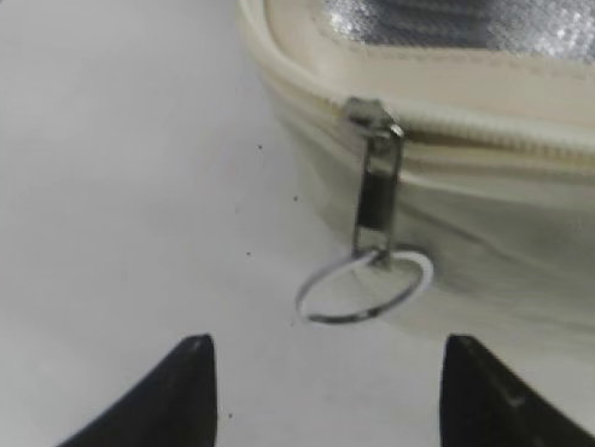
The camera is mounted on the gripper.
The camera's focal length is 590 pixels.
distance camera to the surface at 472,151 - 9.2 centimeters.
the surface at 44,372 depth - 23.0 centimeters.
the surface at 150,173 observed depth - 25.7 centimeters.
estimated 3D distance, the surface at 150,173 to the zipper at 494,135 - 19.2 centimeters.
sensor-to-zipper at 494,135 distance - 9.0 centimeters.
the surface at 261,296 ↔ the surface at 240,375 distance - 2.9 centimeters.
